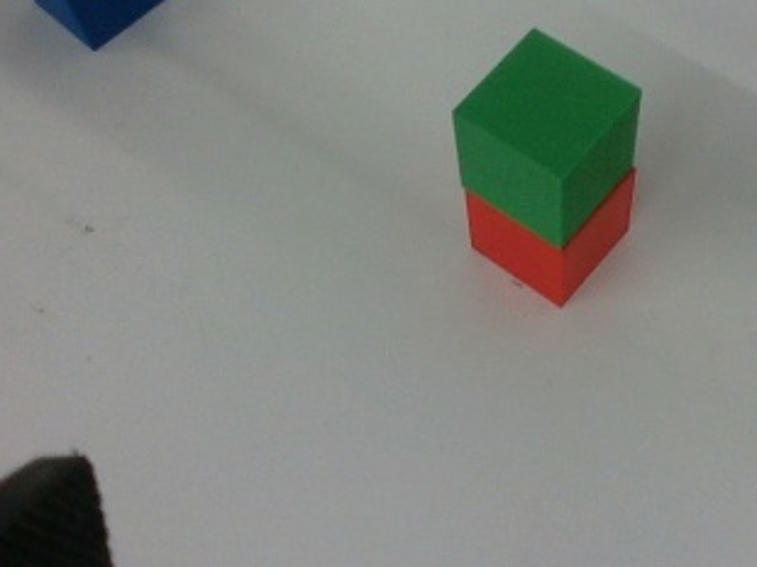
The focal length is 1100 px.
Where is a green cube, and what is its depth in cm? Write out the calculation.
Position in the image: (545, 116)
Endpoints: (499, 206), (592, 63)
Size in pixels = √((592 - 499)² + (206 - 63)²) = 171 px
True size ≈ 6.6 cm
Depth = focal length · true size / size in pixels = 1100 · 6.6 / 171 = 42.5 cm
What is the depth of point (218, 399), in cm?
44.9
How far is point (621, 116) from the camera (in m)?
0.40
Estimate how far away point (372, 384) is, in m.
0.45
